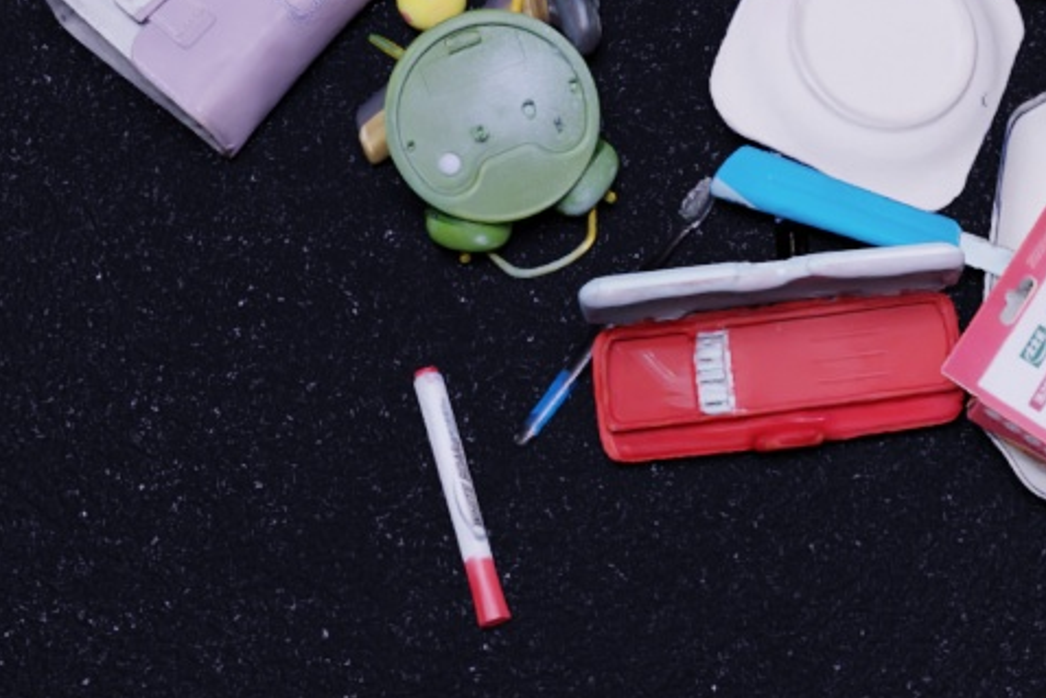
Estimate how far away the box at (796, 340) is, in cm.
106.0
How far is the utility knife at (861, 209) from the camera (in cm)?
111.6
